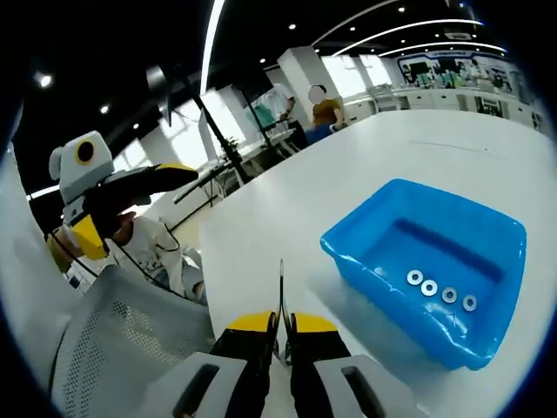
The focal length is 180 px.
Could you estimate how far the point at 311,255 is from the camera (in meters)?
0.226

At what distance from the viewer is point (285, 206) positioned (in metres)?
0.369

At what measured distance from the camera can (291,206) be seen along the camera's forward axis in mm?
355

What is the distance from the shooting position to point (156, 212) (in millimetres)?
3800

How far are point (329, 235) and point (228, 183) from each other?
2.190 m

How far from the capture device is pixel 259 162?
2709 mm

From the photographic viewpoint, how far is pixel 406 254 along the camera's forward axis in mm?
154

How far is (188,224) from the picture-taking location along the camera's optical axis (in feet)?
12.410

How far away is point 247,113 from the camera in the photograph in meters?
1.844

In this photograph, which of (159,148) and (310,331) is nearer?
(310,331)

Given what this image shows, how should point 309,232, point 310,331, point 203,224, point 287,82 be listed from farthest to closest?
1. point 287,82
2. point 203,224
3. point 309,232
4. point 310,331

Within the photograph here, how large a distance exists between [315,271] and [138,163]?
4.843 meters

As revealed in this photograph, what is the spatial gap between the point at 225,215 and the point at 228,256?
0.214 metres

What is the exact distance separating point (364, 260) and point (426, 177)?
201 millimetres

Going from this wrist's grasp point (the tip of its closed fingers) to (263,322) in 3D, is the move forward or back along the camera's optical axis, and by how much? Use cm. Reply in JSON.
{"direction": "back", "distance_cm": 3.8}

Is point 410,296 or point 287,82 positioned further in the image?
point 287,82

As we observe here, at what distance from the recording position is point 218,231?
17.15 inches

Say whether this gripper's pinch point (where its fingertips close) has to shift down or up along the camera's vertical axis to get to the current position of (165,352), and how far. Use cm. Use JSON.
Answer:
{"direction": "down", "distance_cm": 7.8}

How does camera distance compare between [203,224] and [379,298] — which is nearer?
[379,298]

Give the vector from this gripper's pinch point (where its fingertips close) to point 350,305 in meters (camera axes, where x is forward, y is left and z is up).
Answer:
(0.023, -0.060, -0.014)

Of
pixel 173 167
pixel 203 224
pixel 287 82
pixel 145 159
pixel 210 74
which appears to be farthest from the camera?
pixel 287 82

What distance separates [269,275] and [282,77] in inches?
210.33

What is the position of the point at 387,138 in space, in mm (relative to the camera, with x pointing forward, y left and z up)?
(438, -317, 250)

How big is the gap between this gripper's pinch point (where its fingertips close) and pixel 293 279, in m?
0.084

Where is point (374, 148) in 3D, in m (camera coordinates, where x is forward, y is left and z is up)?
(0.417, -0.250, 0.200)

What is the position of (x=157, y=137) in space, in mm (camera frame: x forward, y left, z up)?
(3291, 2913, 2040)

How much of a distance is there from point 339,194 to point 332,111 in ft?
6.831
